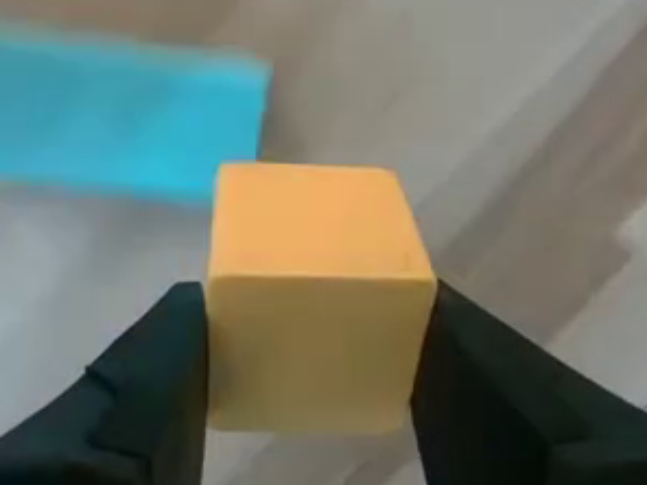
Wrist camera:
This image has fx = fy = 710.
Would you say the orange block is wider than 5 cm?
No
Need to know how long the orange block is before moving on. (Unit: centimeters) Number only.
4.1
